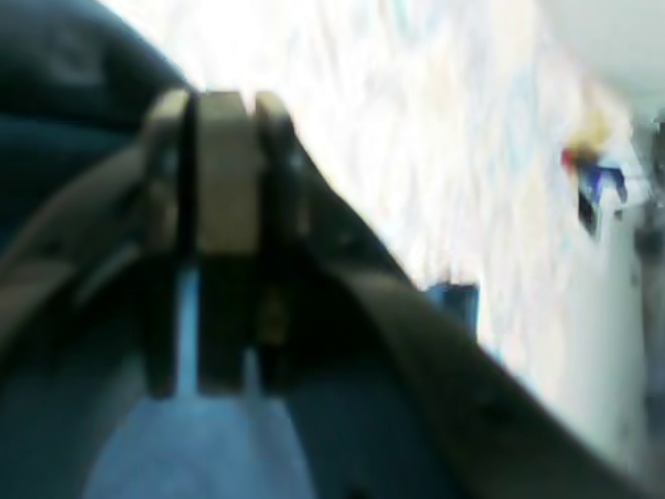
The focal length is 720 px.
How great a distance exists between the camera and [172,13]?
0.28 meters

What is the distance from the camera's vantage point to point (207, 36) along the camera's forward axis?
11.67 inches

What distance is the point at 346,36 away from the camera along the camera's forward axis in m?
0.40

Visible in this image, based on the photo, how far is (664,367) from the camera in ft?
4.92

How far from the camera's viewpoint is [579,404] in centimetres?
103.3

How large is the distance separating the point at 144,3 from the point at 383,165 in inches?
9.00

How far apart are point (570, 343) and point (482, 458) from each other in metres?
0.94

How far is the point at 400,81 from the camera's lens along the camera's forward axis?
0.47 metres

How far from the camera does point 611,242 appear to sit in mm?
1115

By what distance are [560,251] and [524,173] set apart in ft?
0.58

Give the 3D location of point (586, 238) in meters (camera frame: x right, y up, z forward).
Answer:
(0.317, 0.018, 0.981)

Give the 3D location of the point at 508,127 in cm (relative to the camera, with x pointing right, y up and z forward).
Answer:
(15.3, 11.1, 66.5)

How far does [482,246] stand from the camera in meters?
0.64

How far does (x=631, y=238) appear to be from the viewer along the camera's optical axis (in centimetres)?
125.0

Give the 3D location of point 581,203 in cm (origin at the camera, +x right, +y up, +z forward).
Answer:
(29.7, 5.9, 93.3)
